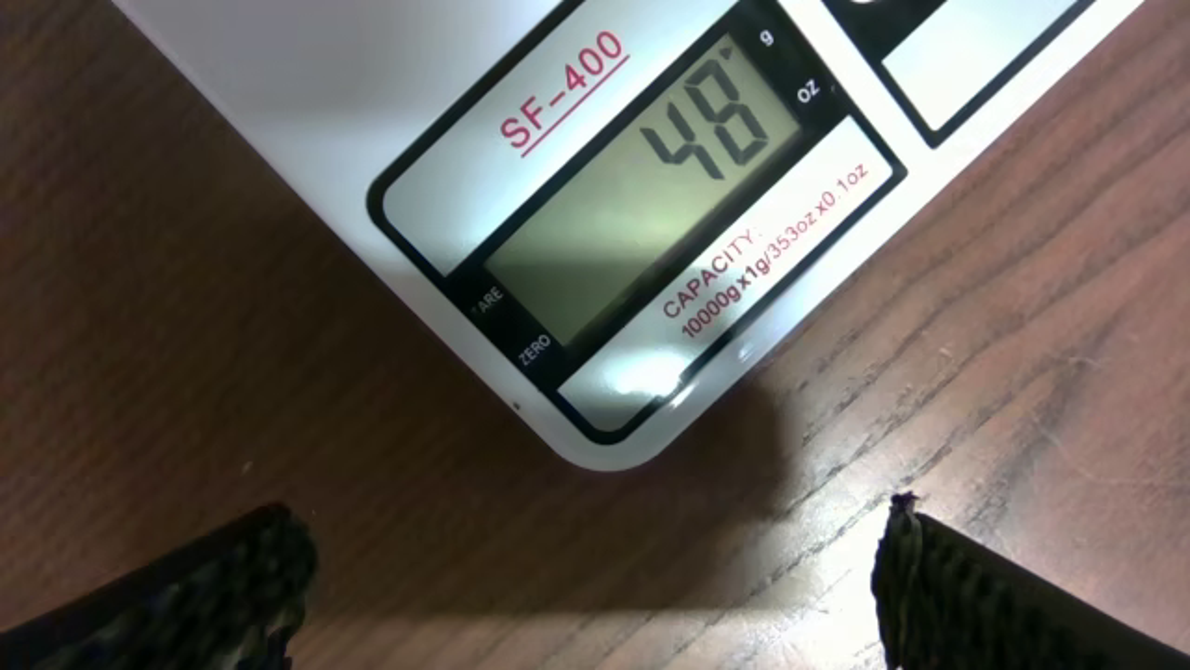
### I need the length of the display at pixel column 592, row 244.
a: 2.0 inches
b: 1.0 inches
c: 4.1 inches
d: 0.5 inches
a

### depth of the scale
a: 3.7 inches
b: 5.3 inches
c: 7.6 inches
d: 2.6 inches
a

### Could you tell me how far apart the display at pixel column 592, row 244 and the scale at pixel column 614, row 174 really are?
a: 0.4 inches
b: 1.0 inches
a

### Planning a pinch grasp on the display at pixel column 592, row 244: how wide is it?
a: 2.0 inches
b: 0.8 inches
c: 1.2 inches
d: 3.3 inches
b

